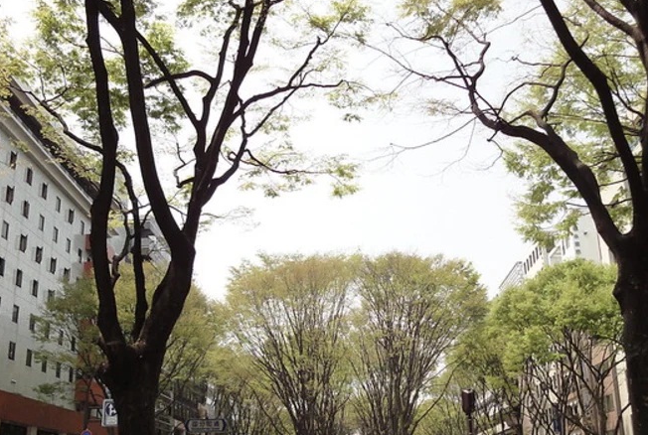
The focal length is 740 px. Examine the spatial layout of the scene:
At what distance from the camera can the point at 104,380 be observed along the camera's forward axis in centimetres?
1165

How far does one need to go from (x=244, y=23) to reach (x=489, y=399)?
4197 cm

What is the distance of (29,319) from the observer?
44331 mm

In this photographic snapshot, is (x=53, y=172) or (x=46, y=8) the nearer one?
(x=46, y=8)

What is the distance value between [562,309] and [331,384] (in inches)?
491

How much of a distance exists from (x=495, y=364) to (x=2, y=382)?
26.5 metres

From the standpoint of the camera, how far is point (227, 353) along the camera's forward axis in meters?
34.9

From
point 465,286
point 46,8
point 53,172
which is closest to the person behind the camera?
point 46,8

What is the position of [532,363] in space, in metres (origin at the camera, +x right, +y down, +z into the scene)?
(9.78, 6.89, 34.46)

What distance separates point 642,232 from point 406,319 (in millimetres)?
22478

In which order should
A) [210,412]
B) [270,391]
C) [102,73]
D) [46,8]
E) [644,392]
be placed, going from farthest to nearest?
1. [270,391]
2. [210,412]
3. [46,8]
4. [102,73]
5. [644,392]

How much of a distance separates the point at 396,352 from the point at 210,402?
26103 millimetres

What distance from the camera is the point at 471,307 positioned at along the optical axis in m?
31.6

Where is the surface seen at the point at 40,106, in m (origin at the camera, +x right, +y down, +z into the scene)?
(-5.29, -2.05, 14.08)

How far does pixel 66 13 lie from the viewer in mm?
13184

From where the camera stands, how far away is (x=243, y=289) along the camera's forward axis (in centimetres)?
3276

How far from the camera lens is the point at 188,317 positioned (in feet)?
115

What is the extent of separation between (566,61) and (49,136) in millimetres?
9394

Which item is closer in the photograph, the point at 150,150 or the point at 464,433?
the point at 150,150

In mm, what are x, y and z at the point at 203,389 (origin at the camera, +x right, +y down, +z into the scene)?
(-8208, 11729, 50039)

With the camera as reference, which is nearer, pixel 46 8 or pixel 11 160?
pixel 46 8

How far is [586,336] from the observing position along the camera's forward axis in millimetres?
32993

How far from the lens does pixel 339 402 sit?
3910 cm
